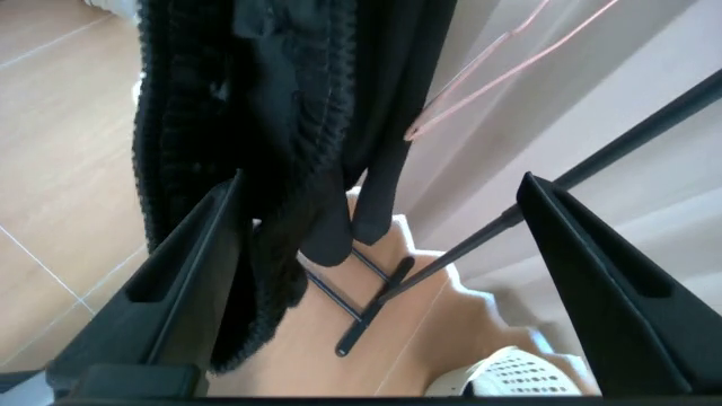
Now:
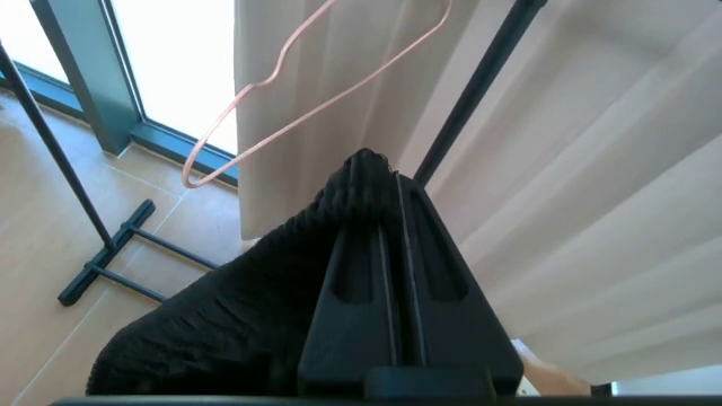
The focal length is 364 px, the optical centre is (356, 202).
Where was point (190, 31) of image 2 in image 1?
out of view
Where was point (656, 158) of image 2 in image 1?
out of view
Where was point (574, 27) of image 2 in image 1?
out of view
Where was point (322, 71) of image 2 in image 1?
[478, 27]
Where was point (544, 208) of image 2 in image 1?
[680, 235]
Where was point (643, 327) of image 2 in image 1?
out of view
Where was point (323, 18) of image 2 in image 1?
out of view
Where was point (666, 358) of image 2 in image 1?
out of view
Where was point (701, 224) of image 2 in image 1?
out of view
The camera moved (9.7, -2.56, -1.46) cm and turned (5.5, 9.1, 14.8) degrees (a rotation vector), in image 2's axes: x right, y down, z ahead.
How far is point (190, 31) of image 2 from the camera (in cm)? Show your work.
Same point in image 1: out of view, so can't triangulate
Depth ≈ 105.1 cm
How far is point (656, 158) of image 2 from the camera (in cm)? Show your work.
Same point in image 1: out of view, so can't triangulate
Depth ≈ 57.9 cm
